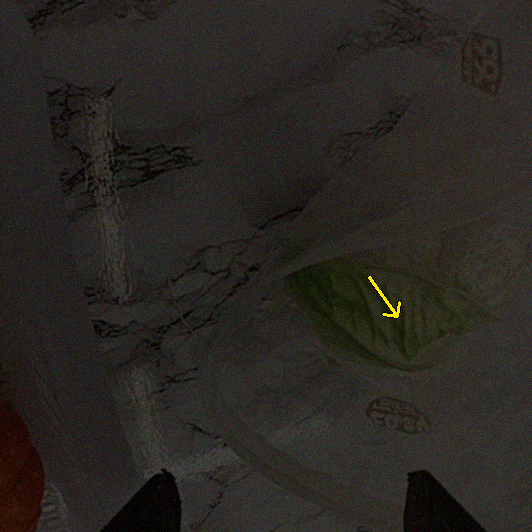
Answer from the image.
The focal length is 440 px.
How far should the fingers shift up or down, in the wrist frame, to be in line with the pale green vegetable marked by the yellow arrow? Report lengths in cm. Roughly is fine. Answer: 2 cm up.
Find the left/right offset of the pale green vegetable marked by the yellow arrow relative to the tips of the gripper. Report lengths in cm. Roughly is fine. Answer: 3 cm right.
